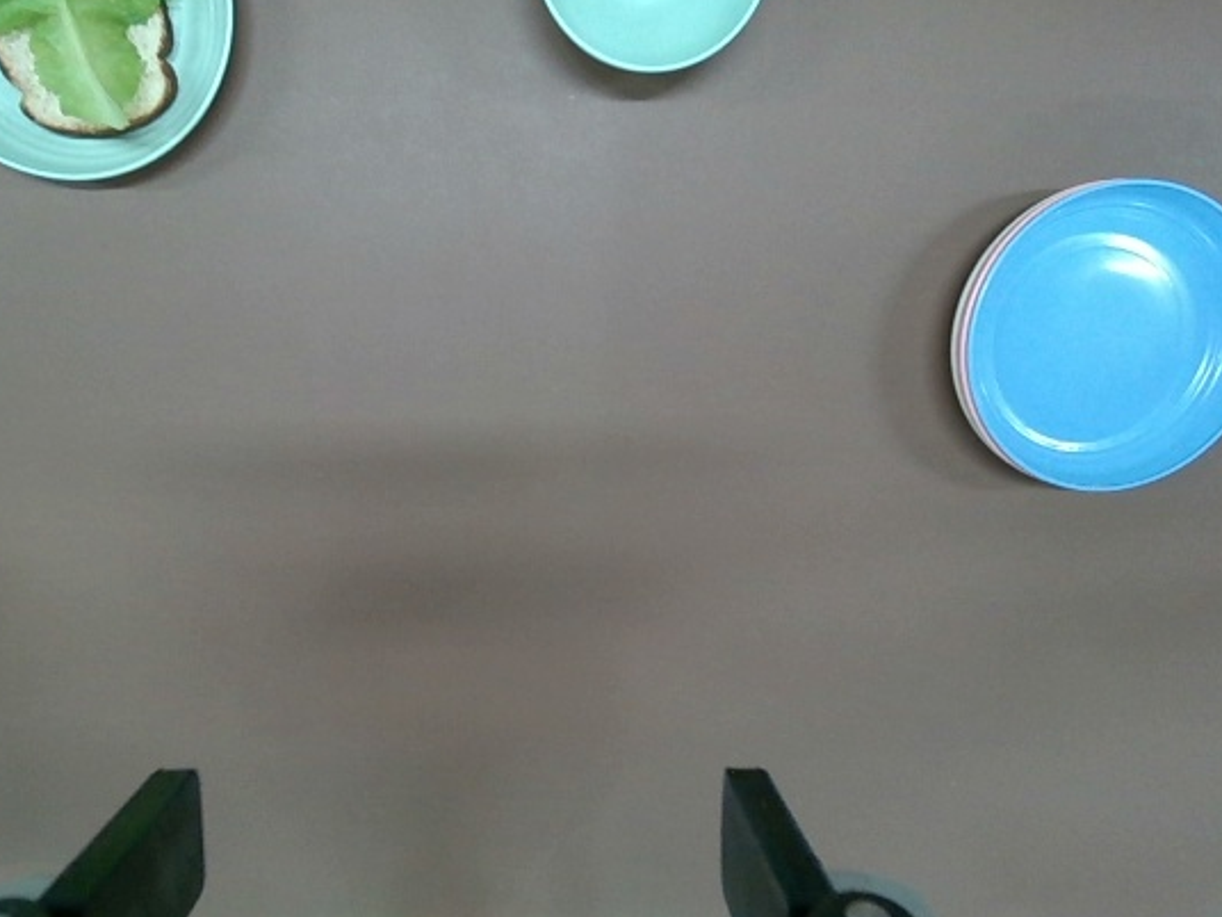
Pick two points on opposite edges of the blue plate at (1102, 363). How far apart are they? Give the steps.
Physical span ≈ 19.8 cm
Edge pixels: (1103, 183), (1103, 489)
Span in pixels = 489 − 183 = 306 px
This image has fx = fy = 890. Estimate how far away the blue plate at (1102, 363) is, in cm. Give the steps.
Distance from the camera = focal length × physical span ÷ span in pixels = 890 × 19.8 ÷ 306 = 57.6 cm
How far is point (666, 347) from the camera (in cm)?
58.1
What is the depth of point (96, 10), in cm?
50.7
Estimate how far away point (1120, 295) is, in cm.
57.6
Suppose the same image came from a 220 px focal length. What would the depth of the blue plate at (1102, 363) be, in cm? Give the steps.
Distance from the camera = focal length × physical span ÷ span in pixels = 220 × 19.8 ÷ 306 = 14.2 cm
